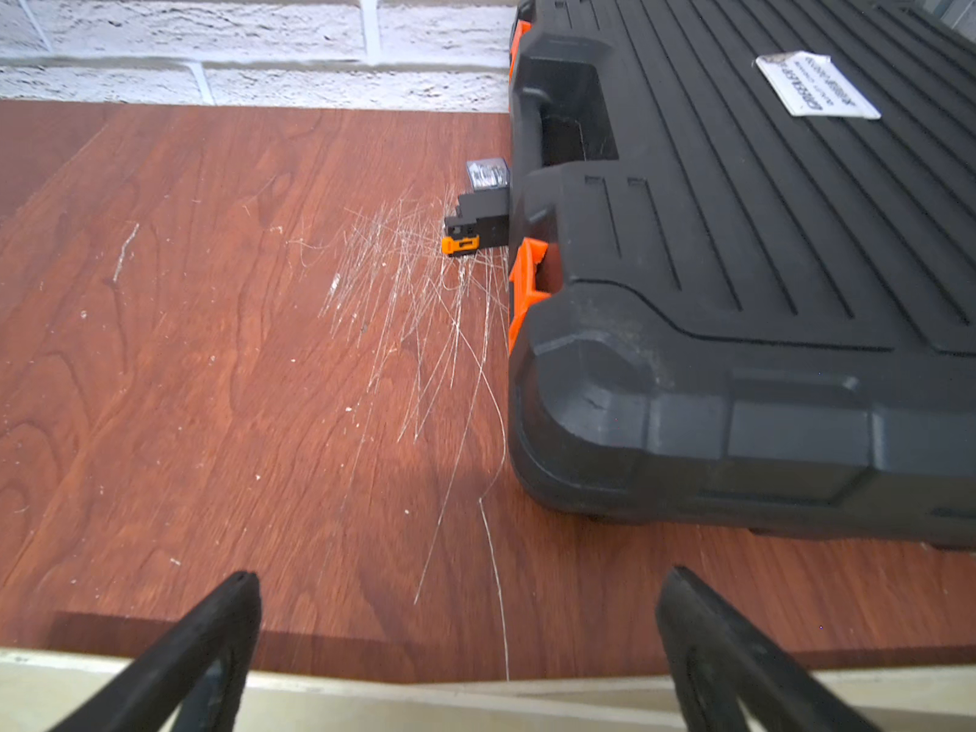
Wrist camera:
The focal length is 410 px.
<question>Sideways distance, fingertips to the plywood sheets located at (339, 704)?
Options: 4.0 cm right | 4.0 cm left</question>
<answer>4.0 cm left</answer>
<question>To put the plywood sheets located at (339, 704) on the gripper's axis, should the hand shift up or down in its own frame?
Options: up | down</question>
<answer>down</answer>
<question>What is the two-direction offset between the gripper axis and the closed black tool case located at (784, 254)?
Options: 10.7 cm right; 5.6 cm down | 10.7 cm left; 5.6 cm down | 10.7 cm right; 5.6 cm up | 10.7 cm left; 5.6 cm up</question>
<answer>10.7 cm right; 5.6 cm up</answer>
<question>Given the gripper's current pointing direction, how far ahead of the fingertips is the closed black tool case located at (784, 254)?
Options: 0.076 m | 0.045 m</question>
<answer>0.076 m</answer>
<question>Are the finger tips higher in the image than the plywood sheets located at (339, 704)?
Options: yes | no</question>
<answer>yes</answer>
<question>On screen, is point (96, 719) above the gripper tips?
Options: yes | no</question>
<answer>no</answer>
